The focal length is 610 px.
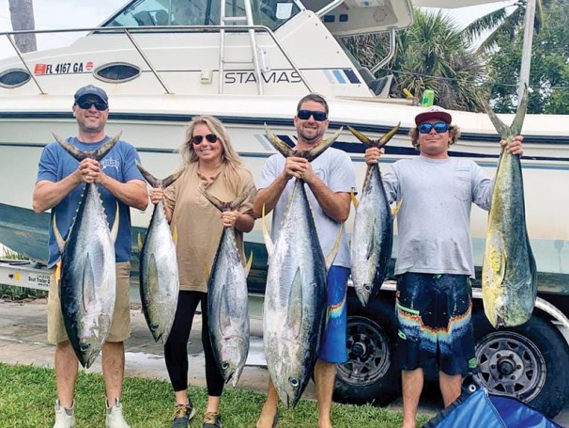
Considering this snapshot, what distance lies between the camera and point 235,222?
2.86 m

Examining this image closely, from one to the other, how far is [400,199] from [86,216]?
1540 mm

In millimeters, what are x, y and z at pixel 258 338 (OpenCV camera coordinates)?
(-192, 920, 4551)

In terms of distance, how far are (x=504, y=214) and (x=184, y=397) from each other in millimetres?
1887

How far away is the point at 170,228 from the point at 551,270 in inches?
92.6

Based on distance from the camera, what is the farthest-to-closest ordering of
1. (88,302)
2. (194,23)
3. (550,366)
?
1. (194,23)
2. (550,366)
3. (88,302)

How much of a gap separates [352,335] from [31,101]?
288 cm

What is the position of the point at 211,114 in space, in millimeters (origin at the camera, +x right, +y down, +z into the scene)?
(-496, -678, 4176)

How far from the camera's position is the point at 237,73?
4.66m

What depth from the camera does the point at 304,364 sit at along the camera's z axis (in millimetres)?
2562

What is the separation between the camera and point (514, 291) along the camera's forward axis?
107 inches

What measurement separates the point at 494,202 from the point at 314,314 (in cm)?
100

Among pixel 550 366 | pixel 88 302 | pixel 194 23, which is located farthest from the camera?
pixel 194 23

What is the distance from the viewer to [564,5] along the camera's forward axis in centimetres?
2066

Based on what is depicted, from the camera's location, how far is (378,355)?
3.92 meters

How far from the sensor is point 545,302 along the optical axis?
3709 mm

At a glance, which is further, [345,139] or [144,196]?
[345,139]

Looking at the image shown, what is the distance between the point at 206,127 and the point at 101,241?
0.76 m

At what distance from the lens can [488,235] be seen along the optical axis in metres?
2.83

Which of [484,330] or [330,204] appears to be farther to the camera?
[484,330]

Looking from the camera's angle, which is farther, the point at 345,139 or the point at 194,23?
the point at 194,23

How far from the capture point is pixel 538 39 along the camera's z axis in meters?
19.7

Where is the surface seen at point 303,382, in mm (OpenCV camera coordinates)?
(81, 703, 2566)
